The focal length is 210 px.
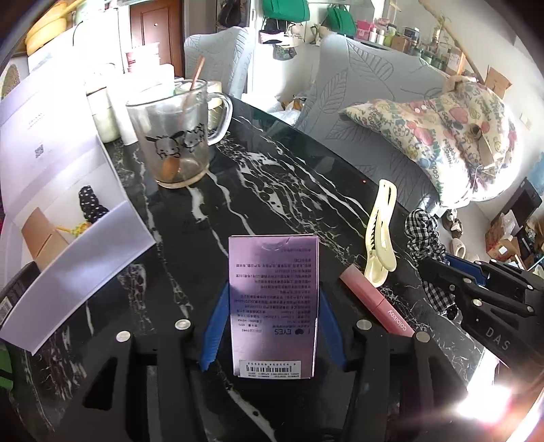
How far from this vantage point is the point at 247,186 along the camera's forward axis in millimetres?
228

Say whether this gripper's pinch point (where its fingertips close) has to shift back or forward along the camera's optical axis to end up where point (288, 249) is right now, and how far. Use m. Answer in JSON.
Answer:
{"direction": "back", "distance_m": 0.019}

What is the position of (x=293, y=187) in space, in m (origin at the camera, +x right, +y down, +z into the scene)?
(0.025, -0.049, 0.232)

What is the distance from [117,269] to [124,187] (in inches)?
4.91

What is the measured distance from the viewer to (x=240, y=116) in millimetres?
351

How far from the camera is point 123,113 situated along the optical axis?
245 millimetres

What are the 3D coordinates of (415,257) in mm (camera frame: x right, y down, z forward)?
(121, 23, 143)

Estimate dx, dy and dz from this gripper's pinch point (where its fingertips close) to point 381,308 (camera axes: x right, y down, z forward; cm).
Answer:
(8.6, 2.6, 0.8)

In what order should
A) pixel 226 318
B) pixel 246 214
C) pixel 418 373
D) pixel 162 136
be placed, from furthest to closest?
pixel 246 214 → pixel 162 136 → pixel 226 318 → pixel 418 373

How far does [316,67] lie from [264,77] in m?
0.584

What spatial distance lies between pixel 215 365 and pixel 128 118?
37.9 centimetres

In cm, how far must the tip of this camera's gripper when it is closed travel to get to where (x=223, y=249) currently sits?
6.5

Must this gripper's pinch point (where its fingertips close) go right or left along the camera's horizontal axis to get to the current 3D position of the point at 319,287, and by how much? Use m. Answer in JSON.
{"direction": "right", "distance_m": 0.027}

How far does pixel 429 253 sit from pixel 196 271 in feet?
0.636

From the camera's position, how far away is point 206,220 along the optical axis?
196mm

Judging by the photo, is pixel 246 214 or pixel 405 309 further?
pixel 246 214

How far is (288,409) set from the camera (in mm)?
103

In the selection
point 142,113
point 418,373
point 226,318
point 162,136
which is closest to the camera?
point 418,373

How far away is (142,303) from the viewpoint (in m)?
0.141

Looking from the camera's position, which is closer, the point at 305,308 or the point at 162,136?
the point at 305,308

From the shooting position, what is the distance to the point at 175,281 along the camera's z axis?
0.513 ft

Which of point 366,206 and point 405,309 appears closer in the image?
point 405,309

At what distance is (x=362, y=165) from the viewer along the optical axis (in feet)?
1.305

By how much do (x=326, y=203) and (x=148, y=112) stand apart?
19.9 centimetres

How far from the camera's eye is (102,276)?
0.139 m

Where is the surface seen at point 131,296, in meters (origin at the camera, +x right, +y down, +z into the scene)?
(-0.119, 0.057, 0.142)

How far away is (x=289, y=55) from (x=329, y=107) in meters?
1.769
